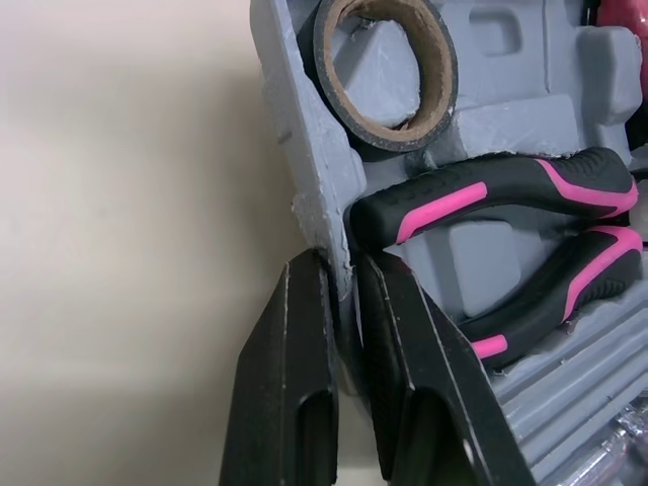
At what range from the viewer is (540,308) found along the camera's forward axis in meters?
0.107

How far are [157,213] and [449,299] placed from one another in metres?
0.083

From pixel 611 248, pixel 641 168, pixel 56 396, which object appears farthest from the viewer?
pixel 641 168

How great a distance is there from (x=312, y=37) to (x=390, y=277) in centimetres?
5.4

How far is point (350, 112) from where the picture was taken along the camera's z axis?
89 millimetres

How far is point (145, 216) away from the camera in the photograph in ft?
0.351

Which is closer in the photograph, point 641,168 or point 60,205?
point 60,205

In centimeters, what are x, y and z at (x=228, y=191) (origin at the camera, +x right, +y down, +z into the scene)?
(-2.8, -1.4, 11.3)

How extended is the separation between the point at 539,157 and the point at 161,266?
107mm

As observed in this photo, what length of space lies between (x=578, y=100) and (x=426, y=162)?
0.076m

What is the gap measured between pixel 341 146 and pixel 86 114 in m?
0.074

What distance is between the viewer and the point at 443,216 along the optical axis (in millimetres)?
91

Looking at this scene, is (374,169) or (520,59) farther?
(520,59)

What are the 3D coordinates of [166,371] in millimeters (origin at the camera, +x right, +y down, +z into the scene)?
(-41, 33, 101)

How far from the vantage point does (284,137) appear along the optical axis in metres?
0.090

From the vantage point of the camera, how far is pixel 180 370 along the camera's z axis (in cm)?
10.2

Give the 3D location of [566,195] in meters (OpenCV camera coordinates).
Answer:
(0.068, -0.013, 0.109)

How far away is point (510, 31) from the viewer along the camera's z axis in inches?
5.01

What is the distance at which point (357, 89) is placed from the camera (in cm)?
9.3

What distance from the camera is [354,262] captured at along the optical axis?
8.4 cm

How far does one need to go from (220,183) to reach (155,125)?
2.5cm

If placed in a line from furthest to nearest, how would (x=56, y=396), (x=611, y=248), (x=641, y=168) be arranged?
(x=641, y=168)
(x=611, y=248)
(x=56, y=396)
